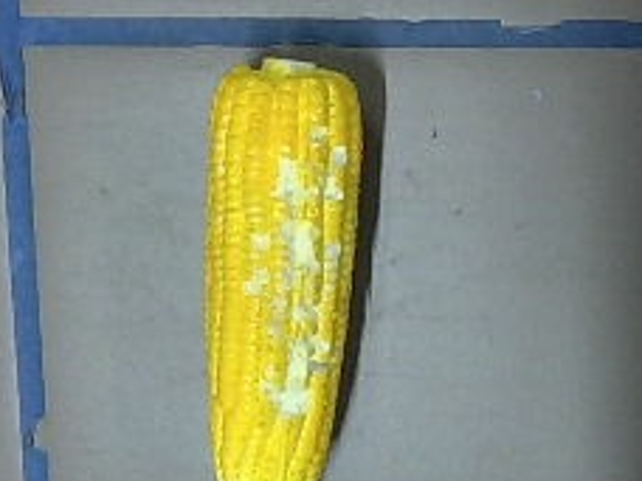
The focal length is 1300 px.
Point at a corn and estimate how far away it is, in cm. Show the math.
Location: (285, 156)
Edges: (207, 309), (348, 318)
Size in pixels = √((348 − 207)² + (318 − 309)²) = 141 px
Physical size ≈ 4.8 cm
Depth = focal length × physical size ÷ size in pixels = 1300 × 4.8 ÷ 141 = 44.3 cm
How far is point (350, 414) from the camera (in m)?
0.491
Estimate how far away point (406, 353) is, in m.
0.485
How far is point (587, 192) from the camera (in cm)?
46.9
